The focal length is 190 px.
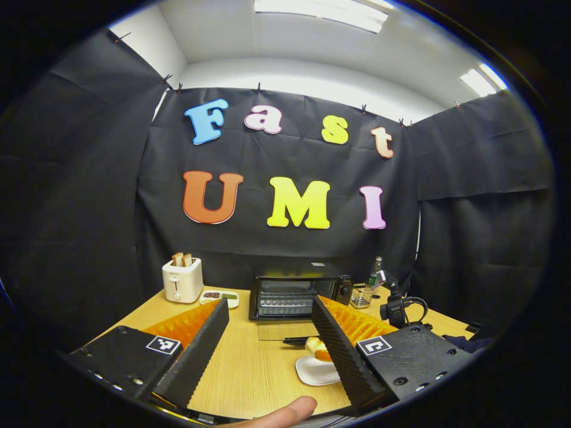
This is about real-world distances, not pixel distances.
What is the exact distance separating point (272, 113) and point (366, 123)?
0.672 m

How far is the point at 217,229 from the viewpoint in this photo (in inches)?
33.89

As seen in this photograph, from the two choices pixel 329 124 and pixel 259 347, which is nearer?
pixel 259 347

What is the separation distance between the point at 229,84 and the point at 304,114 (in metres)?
0.577

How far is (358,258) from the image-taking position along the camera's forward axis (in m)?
0.982

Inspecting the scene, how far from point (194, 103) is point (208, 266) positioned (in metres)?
1.084

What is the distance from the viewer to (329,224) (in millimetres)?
976

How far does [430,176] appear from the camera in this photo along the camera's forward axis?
3.262 ft

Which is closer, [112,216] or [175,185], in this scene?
[112,216]

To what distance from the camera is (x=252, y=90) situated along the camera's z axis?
3.221 ft

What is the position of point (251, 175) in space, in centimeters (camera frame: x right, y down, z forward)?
(-16.7, -22.0, 92.6)

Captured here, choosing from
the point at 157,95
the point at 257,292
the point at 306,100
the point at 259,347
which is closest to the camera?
the point at 259,347

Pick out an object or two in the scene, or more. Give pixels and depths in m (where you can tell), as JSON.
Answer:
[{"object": "small dish", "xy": [218, 294]}, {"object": "bottle", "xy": [375, 270]}, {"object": "black electric oven", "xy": [288, 294]}, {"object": "white toaster", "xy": [182, 280], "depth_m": 0.531}, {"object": "croissant", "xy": [315, 346]}]

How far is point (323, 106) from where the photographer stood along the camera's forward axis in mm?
1070

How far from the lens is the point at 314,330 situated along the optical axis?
0.465 meters

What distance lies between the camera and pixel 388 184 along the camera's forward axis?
3.468ft

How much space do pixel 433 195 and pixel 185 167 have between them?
149.1 centimetres

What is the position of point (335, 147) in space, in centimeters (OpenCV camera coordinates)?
(29.8, -45.0, 103.9)
